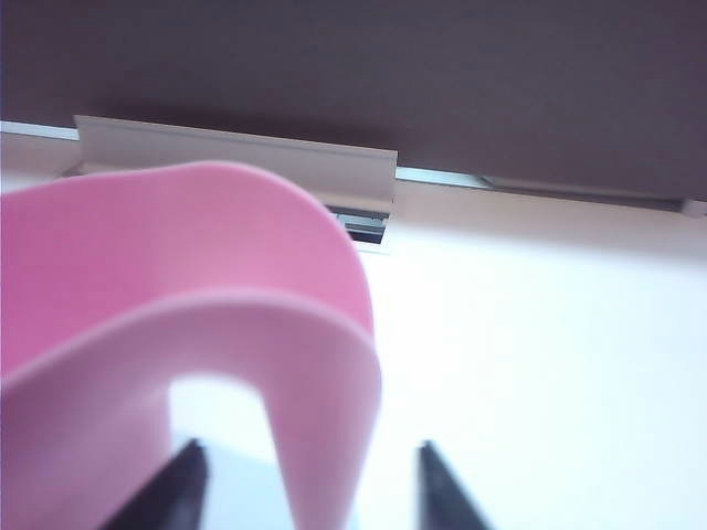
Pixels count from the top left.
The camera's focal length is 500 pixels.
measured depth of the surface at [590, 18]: 44.7 centimetres
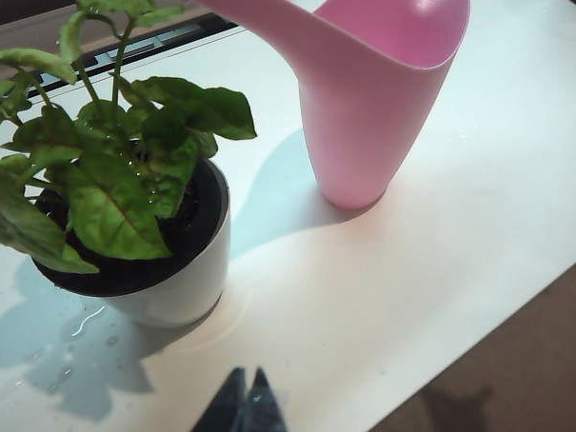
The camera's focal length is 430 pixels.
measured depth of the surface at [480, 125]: 55.2 centimetres
